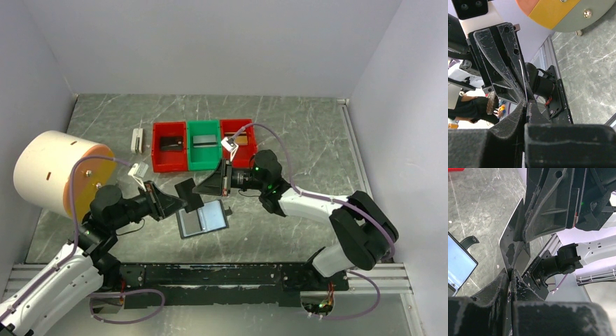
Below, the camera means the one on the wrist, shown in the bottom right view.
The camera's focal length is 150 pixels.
Operator: Give me the range from the camera to pixel (514,265). A rough figure will do.
Robot: 6 inches
Operator: depth of the dark card at (511,246)
A rough figure will do.
Robot: 6 inches
Operator: Give me the depth of pixel (574,256). A rough figure will do.
Robot: 19 inches
Operator: Say whether pixel (475,290) sits closer to the lens than pixel (613,301) does. Reply YES or NO.
Robot: YES
Operator: Estimate how far from the lens pixel (545,286) is. A rough figure will do.
Robot: 21 inches
Operator: Where along the depth axis is pixel (552,298), counting from the camera? A rough figure will do.
Robot: 23 inches
Operator: i need the depth for pixel (502,291)
A rough figure will do.
Robot: 4 inches
